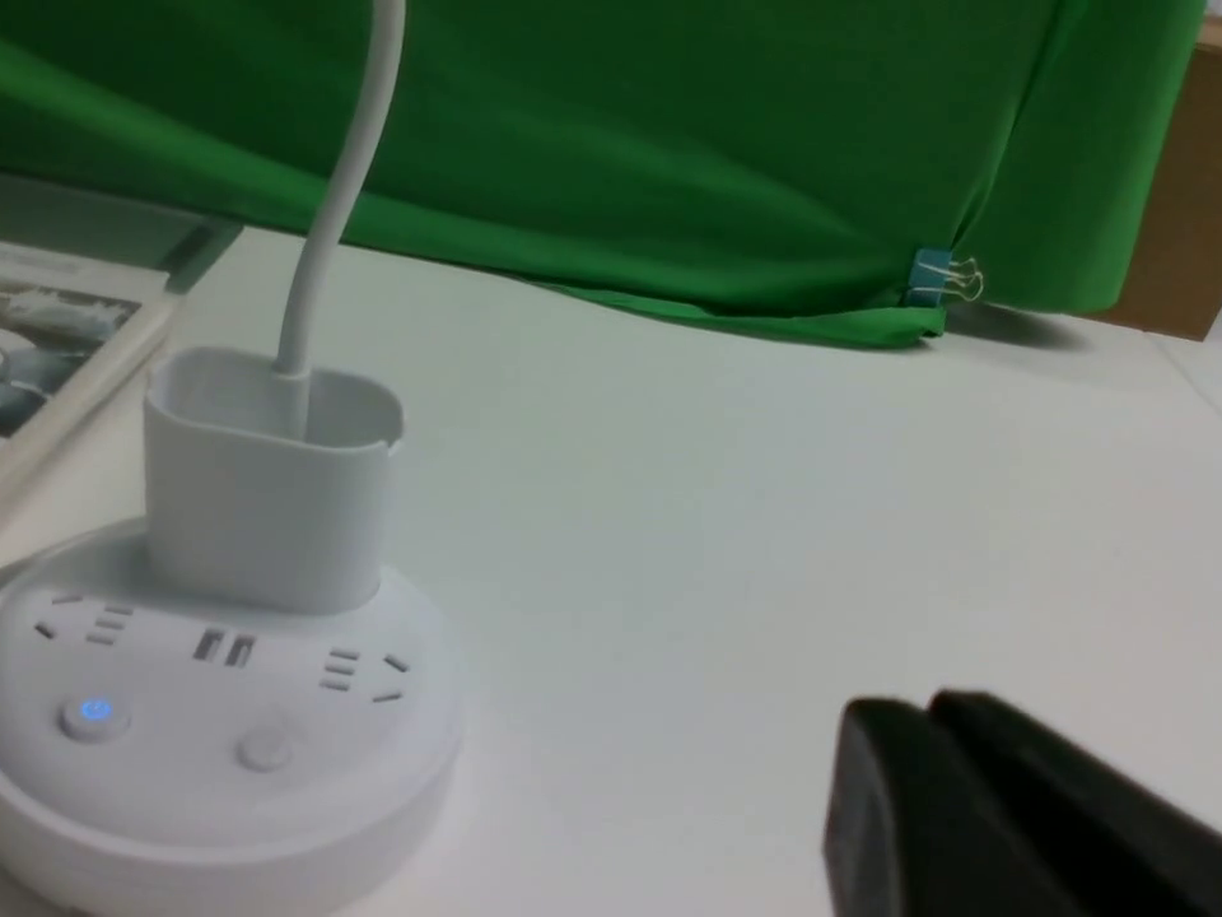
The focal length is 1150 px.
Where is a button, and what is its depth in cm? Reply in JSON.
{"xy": [92, 715], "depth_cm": 27.3}
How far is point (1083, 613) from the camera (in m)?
0.402
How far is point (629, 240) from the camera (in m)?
0.560
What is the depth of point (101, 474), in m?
0.390
